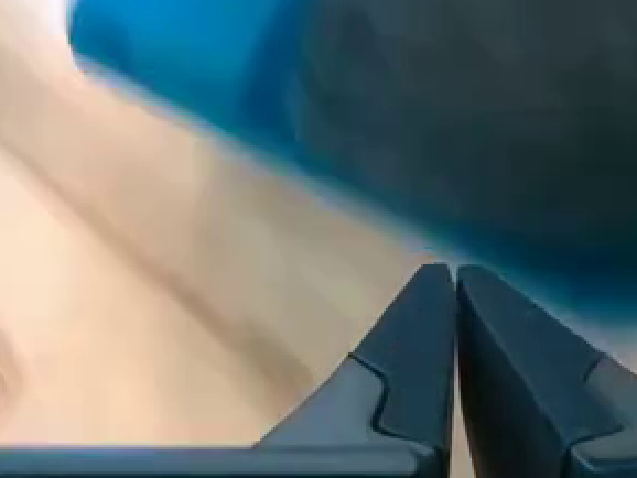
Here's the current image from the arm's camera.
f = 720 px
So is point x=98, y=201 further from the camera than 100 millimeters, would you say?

Yes.

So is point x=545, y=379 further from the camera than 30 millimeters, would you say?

Yes.

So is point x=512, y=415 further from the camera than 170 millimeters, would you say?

No.

